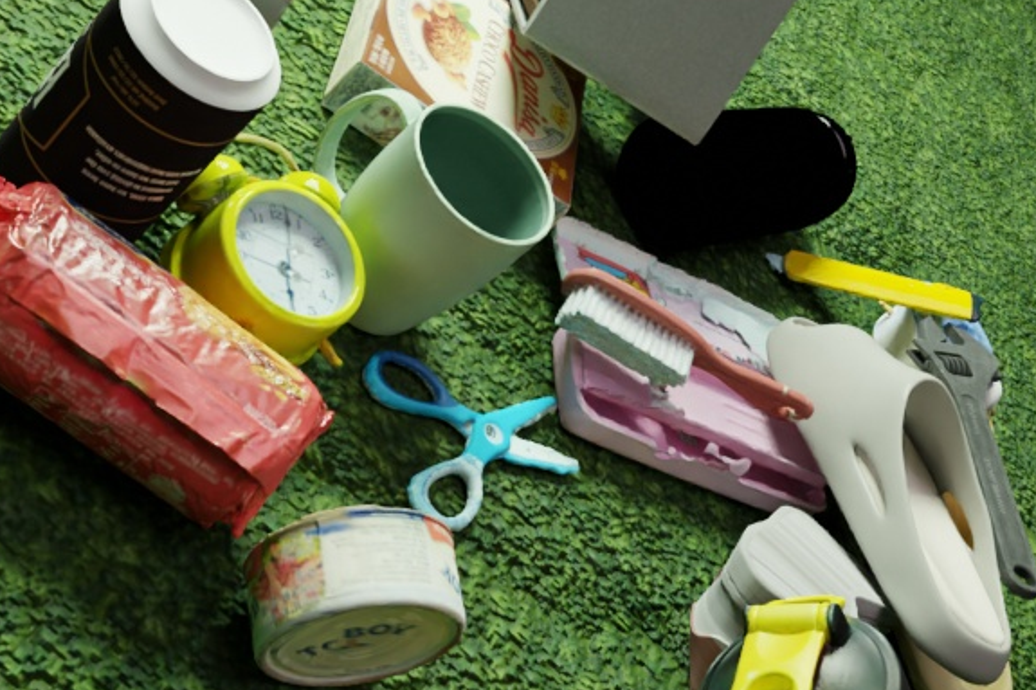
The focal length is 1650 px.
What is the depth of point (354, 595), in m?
0.651
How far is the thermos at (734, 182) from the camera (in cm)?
110.3
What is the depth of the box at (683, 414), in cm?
97.8
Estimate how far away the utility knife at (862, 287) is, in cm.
115.4
